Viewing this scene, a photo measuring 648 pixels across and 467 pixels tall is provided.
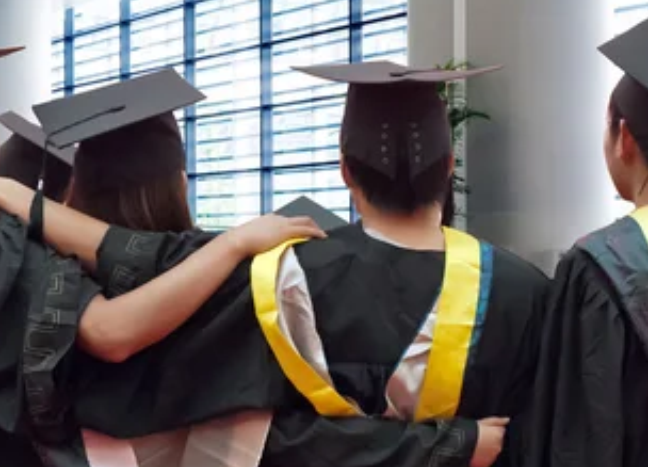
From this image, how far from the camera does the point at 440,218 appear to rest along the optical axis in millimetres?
2486

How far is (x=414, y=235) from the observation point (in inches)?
94.6

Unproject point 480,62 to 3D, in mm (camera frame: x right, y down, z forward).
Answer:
(1236, -1345, 10207)

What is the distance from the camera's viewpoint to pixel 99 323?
7.84ft

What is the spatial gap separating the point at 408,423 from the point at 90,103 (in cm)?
100

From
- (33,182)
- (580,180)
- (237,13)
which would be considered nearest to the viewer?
(33,182)

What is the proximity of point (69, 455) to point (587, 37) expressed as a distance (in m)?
8.15

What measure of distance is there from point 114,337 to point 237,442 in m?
0.29

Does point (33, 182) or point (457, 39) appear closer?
point (33, 182)

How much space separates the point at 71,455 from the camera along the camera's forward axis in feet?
8.16

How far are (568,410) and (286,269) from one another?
0.56m

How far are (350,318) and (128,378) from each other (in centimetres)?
45

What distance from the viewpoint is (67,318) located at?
240cm

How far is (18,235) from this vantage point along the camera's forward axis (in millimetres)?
2550

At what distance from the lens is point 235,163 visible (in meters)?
20.2

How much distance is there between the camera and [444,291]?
2334 mm

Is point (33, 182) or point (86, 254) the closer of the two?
point (86, 254)

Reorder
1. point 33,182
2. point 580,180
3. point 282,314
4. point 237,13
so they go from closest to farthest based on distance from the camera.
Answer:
point 282,314 → point 33,182 → point 580,180 → point 237,13

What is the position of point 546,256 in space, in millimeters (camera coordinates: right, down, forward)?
(1734, 182, 10105)

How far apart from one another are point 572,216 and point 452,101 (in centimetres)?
134

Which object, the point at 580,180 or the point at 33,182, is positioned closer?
the point at 33,182

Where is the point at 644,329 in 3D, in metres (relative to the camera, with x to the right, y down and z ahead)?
(0.57, 0.17, 2.31)

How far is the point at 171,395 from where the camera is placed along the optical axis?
95.4 inches
